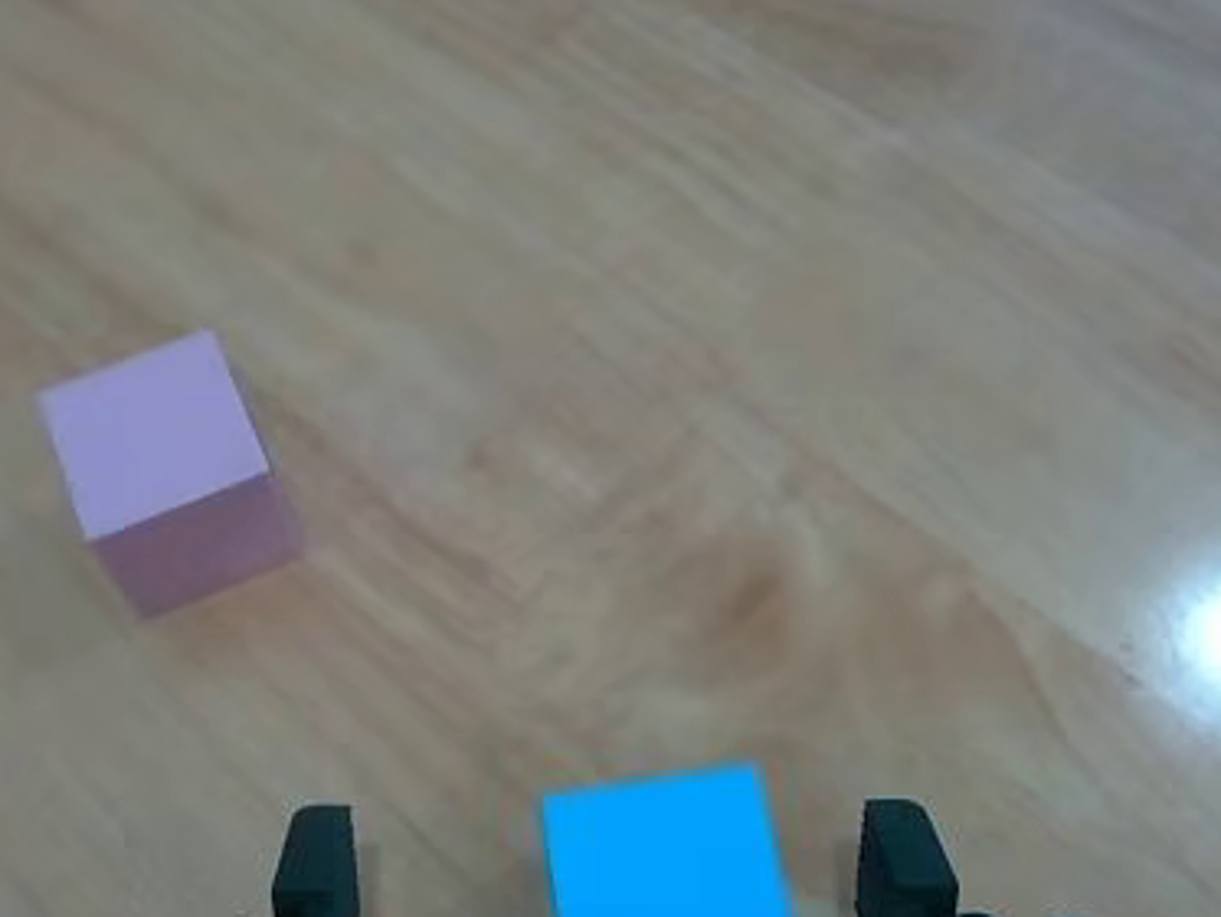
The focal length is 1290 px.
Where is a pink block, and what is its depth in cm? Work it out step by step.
Location: (175, 496)
Opposite edges: (124, 362), (215, 590)
Span in the image = sqrt((215 - 124)**2 + (590 - 362)**2) = 245 px
True span ~ 4.0 cm
Distance from the camera = focal length * true span / span in the image = 1290 * 4.0 / 245 = 21.1 cm
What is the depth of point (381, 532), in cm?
22.5
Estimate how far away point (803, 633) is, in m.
0.21
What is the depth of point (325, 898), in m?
0.16
